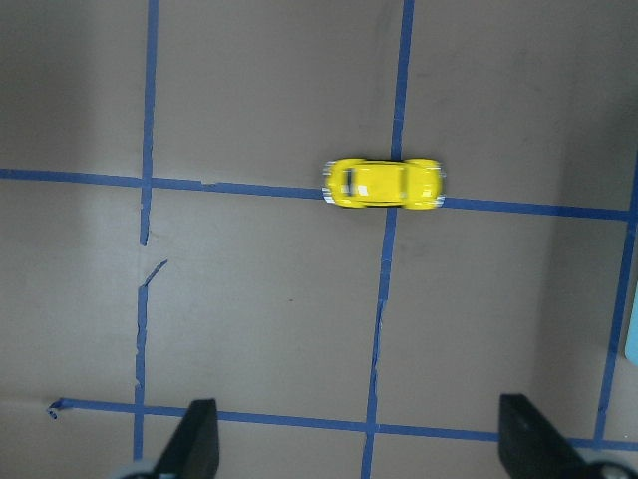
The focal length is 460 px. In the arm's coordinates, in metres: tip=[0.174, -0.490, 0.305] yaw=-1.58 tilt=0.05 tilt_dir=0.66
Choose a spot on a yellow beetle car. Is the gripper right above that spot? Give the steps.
Yellow beetle car: pixel (357, 182)
Spot straight below the gripper: (343, 280)
Gap right in the picture ≈ 0.013 m
Gap up in the picture ≈ 0.097 m
Picture right, in the arm's axes = (cos(yaw), sin(yaw)) = (cos(-1.58), sin(-1.58)) = (-0.009, -1.000)
Picture up, in the arm's axes = (-sin(yaw), cos(yaw)) = (1.000, -0.009)
Move = gap right × picture right + gap up × picture up = 0.013 × (-0.009, -1.000) + 0.097 × (1.000, -0.009) = (0.097, -0.014) m
New position = tip + move = (0.174, -0.490) + (0.097, -0.014) = (0.271, -0.504) m
Length of the move = √(0.097² + (-0.014)²) = 0.098 m
Lined up (within 0.02 m)? 0.098 ≥ 0.02, so no
